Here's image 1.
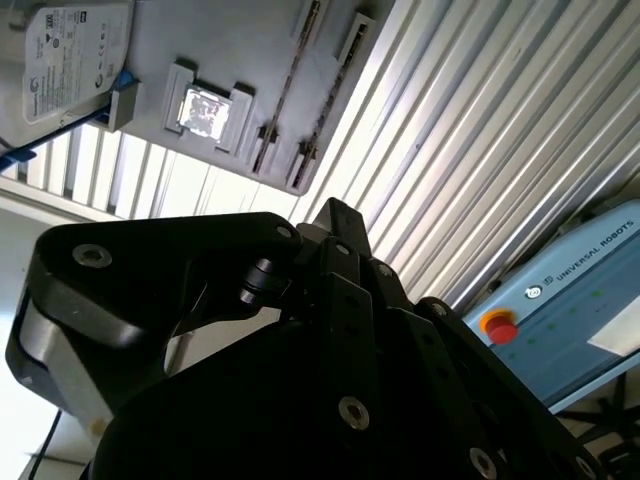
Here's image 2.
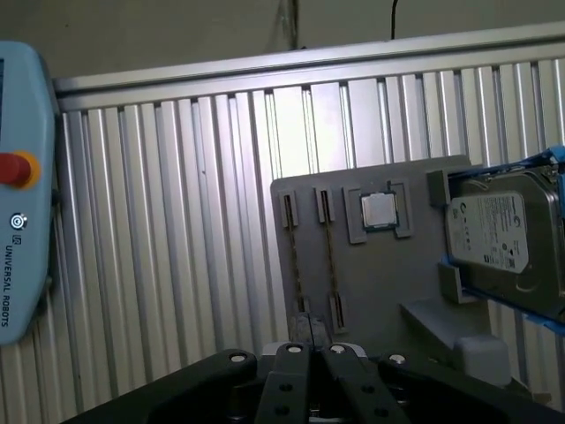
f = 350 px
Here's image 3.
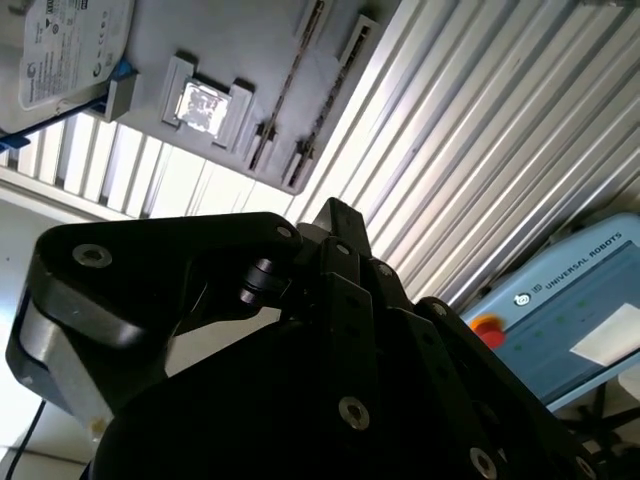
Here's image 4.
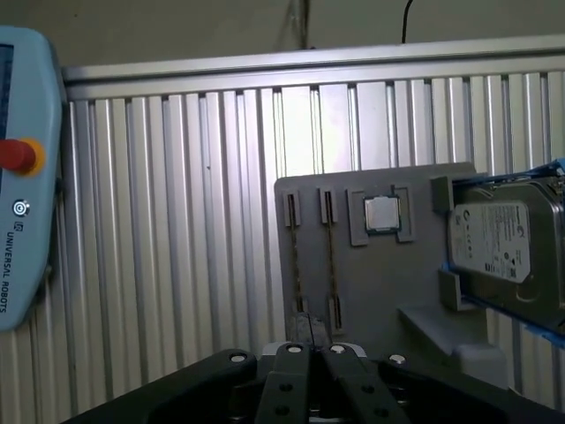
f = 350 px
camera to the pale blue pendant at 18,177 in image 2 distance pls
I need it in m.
about 0.317 metres

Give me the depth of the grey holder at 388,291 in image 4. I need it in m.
about 0.356 metres

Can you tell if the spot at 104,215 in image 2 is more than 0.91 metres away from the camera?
nope

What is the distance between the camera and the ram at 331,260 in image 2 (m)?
about 0.354 metres

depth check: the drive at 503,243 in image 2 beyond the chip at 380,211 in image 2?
nope

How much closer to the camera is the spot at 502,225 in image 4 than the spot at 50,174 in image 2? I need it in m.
0.076 metres

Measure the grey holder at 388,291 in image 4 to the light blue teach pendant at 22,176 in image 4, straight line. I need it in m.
about 0.378 metres

